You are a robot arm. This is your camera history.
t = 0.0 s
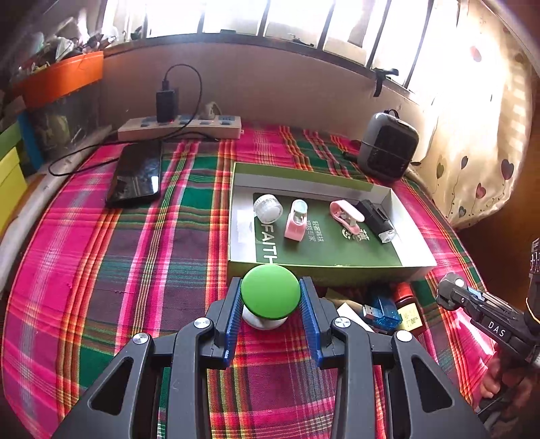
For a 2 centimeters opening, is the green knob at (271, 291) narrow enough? No
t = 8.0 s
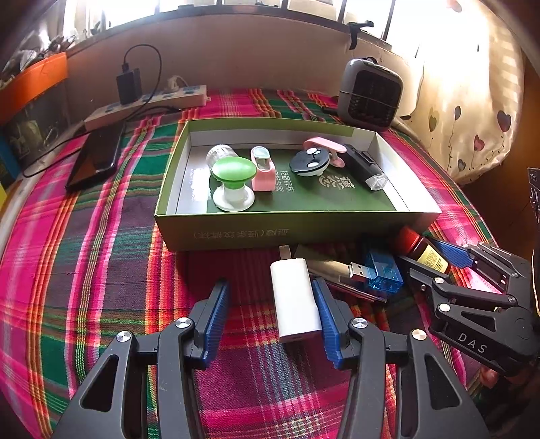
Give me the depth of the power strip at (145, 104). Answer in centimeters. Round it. About 27 centimeters
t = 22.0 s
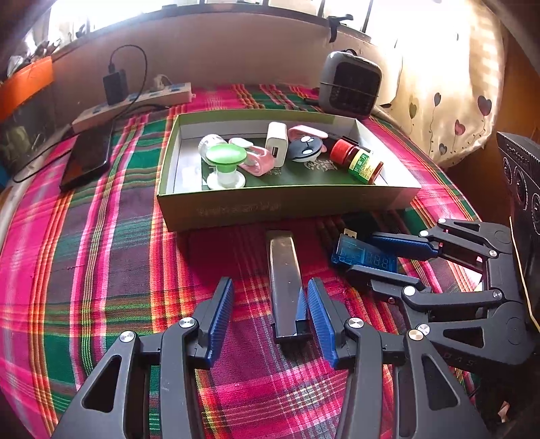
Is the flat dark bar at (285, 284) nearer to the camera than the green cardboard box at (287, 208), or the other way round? The flat dark bar
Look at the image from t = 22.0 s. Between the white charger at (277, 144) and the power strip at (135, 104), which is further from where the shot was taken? The power strip
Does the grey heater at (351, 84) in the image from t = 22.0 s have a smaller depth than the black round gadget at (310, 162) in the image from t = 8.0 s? No
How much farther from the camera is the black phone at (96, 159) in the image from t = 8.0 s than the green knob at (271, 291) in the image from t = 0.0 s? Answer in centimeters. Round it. 7 centimeters
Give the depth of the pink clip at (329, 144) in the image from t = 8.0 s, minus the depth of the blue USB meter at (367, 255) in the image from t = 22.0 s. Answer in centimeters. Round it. 7 centimeters
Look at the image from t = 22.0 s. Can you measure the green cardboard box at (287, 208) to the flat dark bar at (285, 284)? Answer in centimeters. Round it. About 5 centimeters
